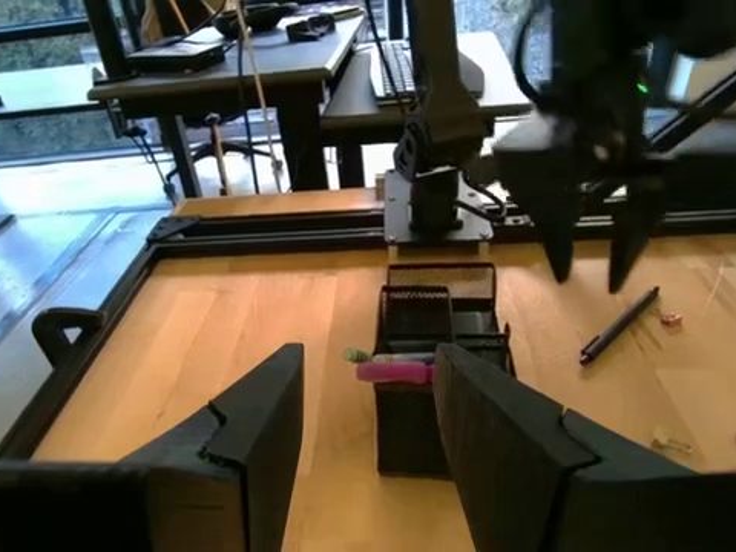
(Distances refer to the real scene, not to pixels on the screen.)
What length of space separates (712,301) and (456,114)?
12.22 inches

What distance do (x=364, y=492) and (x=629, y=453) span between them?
1.061ft

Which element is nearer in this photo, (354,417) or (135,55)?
(354,417)

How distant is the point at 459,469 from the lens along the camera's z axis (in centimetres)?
9.4

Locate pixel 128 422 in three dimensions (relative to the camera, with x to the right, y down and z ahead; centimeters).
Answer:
(-21.0, 12.8, 41.5)

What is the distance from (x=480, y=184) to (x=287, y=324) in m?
0.24

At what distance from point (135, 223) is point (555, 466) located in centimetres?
281.3

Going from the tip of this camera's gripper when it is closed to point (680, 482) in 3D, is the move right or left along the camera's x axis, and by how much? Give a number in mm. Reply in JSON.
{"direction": "right", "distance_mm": 26}

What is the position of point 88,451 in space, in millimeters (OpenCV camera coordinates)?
(-233, 146, 391)

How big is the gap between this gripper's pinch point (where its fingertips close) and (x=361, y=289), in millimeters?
447

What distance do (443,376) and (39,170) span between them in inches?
156.81

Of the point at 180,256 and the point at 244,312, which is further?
the point at 180,256

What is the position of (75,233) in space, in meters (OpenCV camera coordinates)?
(-1.547, -0.224, 2.497)

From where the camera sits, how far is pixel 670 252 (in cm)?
57.9

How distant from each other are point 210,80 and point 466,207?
507mm

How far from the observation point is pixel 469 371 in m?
0.09

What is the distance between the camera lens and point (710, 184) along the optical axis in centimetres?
28.5

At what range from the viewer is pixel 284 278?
22.94 inches

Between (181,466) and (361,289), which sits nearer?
(181,466)

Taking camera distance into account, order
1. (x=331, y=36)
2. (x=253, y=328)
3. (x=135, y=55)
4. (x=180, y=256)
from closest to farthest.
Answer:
(x=253, y=328) → (x=180, y=256) → (x=135, y=55) → (x=331, y=36)

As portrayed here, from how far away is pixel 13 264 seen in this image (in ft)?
7.50

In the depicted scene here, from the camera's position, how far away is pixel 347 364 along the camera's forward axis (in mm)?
463

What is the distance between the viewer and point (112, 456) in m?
0.39

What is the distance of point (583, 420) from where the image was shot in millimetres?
71

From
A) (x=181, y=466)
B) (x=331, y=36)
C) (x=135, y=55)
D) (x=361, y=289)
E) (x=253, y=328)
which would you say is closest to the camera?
(x=181, y=466)

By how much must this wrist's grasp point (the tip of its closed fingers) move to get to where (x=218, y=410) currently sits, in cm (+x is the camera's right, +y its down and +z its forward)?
(-2.3, -0.1, -4.0)

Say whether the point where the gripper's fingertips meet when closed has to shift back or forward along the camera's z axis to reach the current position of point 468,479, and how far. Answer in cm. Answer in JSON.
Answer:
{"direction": "back", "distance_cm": 2.0}
